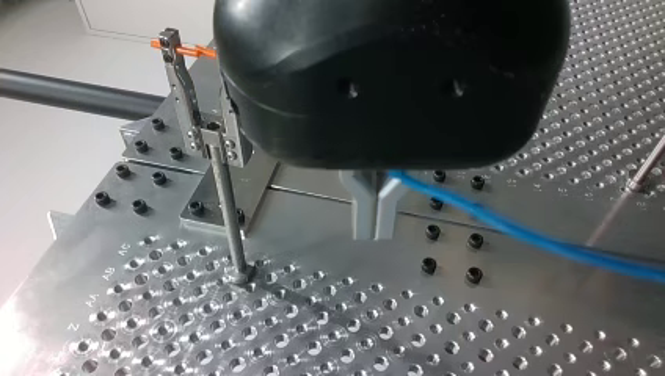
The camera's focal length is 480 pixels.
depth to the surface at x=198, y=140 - 0.232 m
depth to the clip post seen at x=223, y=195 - 0.258 m
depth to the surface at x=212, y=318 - 0.294 m
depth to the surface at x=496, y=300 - 0.311 m
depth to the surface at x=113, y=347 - 0.279 m
